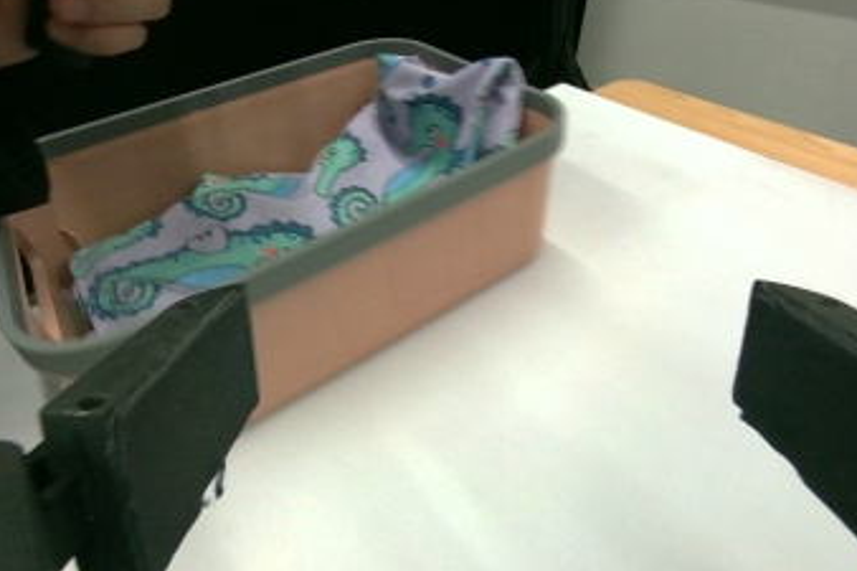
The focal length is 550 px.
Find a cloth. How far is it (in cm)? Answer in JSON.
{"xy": [439, 120], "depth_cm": 33.4}
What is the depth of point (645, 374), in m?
0.260
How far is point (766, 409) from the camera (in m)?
0.088
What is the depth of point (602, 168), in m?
0.397
